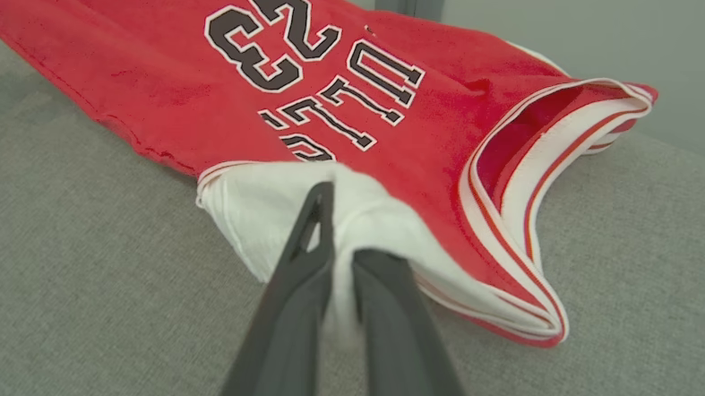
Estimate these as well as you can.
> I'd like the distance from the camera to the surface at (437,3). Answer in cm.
The surface at (437,3) lies at roughly 62.5cm from the camera.
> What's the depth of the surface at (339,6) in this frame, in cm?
The distance between the lens and the surface at (339,6) is 34.0cm.
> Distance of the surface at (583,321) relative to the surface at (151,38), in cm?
The Euclidean distance from the surface at (151,38) to the surface at (583,321) measures 32.1cm.
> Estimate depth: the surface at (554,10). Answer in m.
Relative to the camera, the surface at (554,10) sits at a depth of 0.559m.
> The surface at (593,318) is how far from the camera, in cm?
Along the camera's viewing axis, the surface at (593,318) is 24.2cm out.
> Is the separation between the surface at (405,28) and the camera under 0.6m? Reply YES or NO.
YES
